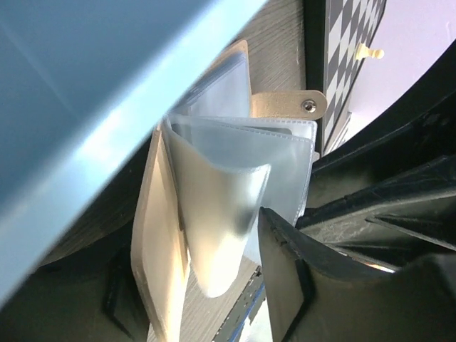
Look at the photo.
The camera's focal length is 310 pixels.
<question>With columns numbered from the right edge, is the column shift that would bring the tan cover at [158, 243] to the centre positive or negative?</question>
<answer>Negative</answer>
<question>Sliding the camera sideways to get the tan cover at [158, 243] out of the shot quickest, which way should it move, right or left?</question>
<answer>Right</answer>
